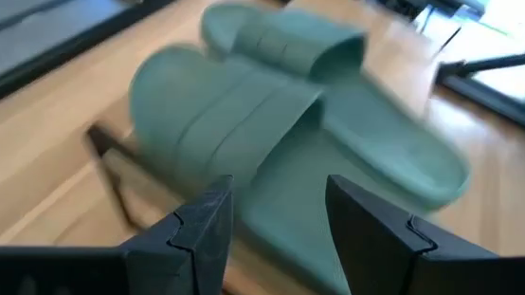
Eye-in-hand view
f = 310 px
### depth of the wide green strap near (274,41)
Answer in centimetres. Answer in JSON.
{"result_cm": 25.0}

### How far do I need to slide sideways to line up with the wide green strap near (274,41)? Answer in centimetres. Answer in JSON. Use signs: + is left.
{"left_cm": -1.4}

